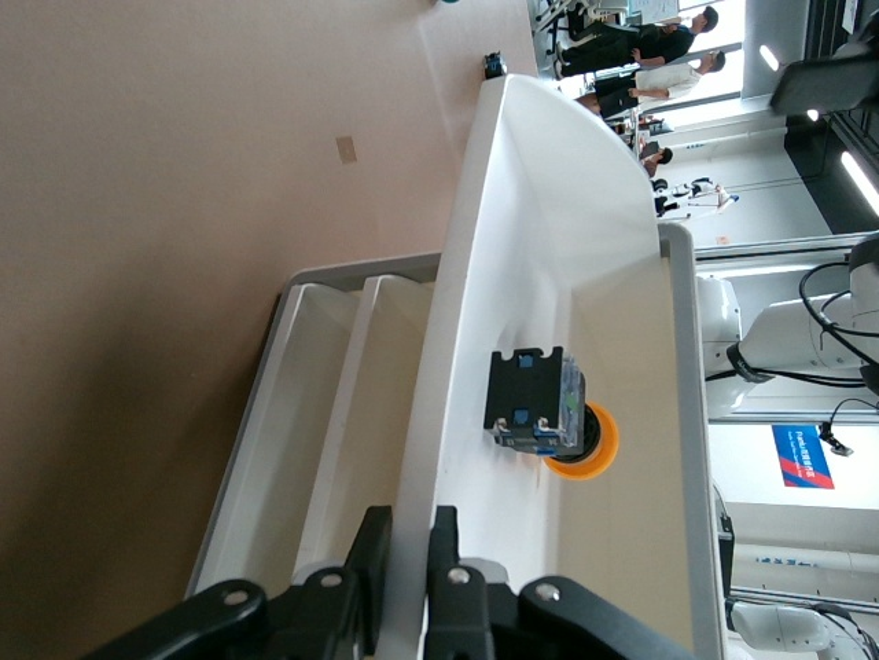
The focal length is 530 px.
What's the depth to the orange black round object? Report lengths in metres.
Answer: 0.270 metres
